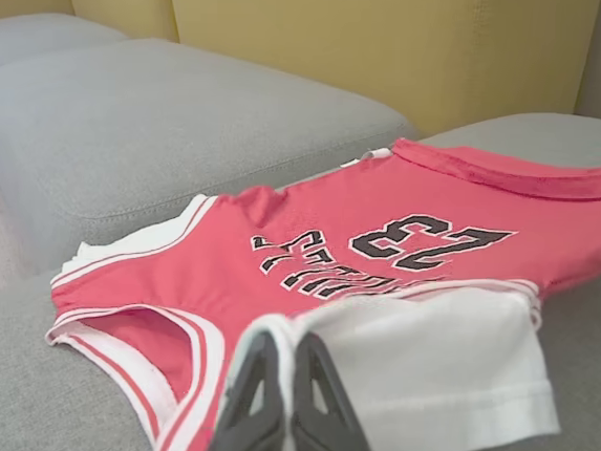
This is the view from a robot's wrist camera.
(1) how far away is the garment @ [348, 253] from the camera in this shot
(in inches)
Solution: 14.7 in
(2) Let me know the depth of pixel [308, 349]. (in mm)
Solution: 96 mm
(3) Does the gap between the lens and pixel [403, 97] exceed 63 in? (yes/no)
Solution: no
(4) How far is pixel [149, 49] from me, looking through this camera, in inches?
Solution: 51.9 in
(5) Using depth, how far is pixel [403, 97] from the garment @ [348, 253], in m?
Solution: 0.588 m
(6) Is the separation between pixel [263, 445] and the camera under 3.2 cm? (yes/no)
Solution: no
